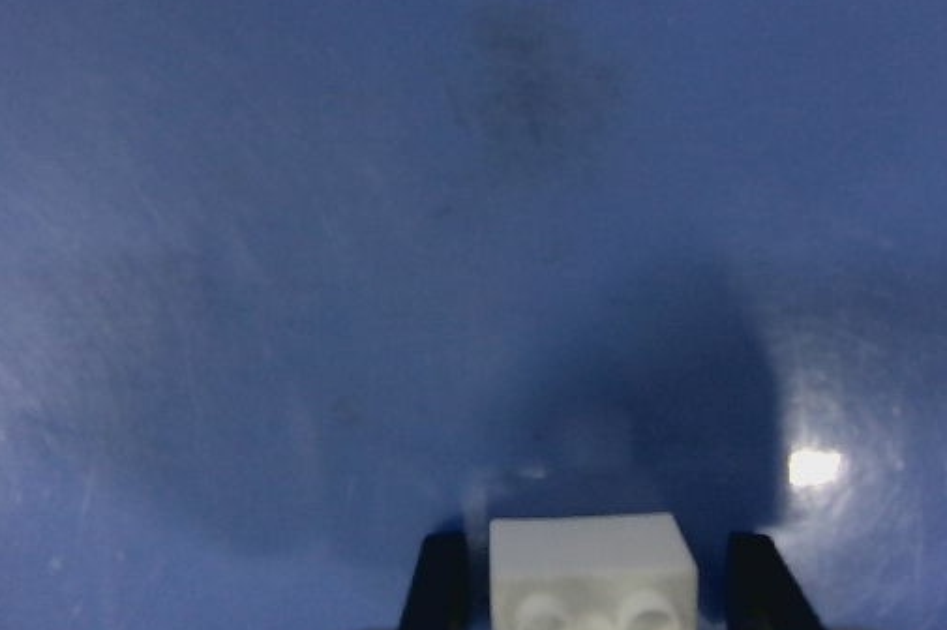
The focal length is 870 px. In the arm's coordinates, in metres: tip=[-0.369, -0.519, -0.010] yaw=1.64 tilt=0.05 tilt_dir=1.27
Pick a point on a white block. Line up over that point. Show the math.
White block: at (593, 555)
Where the gripper would land: (604, 576)
Offset right in the image ≈ -0.004 m
Offset up in the image ≈ 0.013 m
Image right, in the arm's axes = (cos(yaw), sin(yaw)) = (cos(1.64), sin(1.64)) = (-0.069, 0.998)
Image up, in the arm's axes = (-sin(yaw), cos(yaw)) = (-0.998, -0.069)
Move = offset right · image right + offset up · image up = -0.004 · (-0.069, 0.998) + 0.013 · (-0.998, -0.069) = (-0.013, -0.005) m
Target = tip + move = (-0.369, -0.519) + (-0.013, -0.005) = (-0.382, -0.524) m
Length of the move = √((-0.013)² + (-0.005)²) = 0.014 m
Lined up to begin with (within 0.02 m)? 0.014 < 0.02, so yes
